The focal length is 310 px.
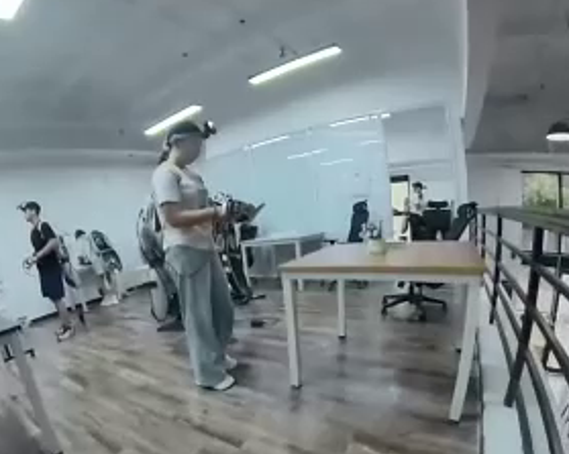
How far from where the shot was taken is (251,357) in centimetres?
223.4

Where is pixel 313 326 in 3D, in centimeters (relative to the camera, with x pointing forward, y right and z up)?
(285.6, 29.6, -91.2)

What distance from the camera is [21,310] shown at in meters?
3.607

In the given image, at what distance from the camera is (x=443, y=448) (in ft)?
3.763

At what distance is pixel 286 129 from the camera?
533.4 cm

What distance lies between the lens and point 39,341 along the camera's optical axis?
2928mm

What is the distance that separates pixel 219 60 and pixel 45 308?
498.8cm

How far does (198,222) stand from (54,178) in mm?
4607

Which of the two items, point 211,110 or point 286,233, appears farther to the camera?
point 211,110

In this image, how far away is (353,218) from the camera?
14.711 feet

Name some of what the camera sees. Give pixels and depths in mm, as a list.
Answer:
- table (382, 265): 1488 mm

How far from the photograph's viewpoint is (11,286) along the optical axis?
3.555 m

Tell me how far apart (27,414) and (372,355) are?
8.416ft

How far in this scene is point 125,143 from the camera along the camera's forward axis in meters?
5.549

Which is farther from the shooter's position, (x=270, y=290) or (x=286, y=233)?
(x=286, y=233)

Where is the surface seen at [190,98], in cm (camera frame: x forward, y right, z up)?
(577.9, -161.5, 248.6)

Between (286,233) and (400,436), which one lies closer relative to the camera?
(400,436)

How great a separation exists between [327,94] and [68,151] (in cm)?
424.6
